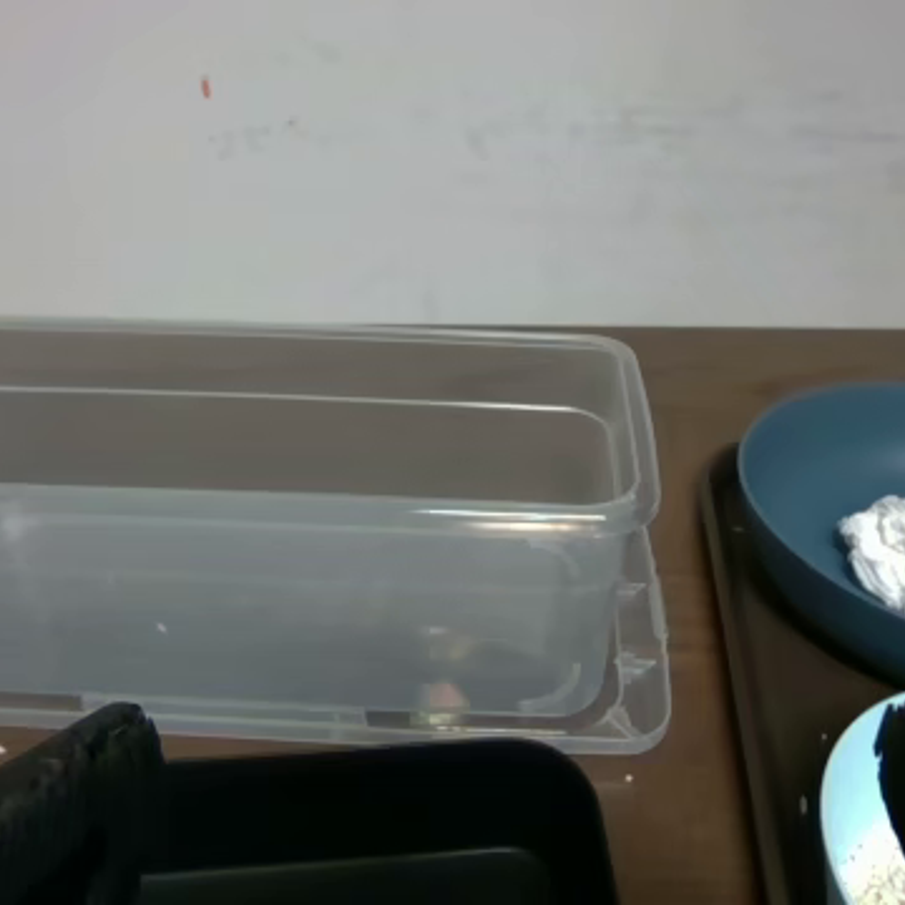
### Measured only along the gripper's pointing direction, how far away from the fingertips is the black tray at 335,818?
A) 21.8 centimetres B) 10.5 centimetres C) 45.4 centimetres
B)

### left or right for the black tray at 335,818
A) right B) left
B)

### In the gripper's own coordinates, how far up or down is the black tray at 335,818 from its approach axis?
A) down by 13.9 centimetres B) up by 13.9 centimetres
A)

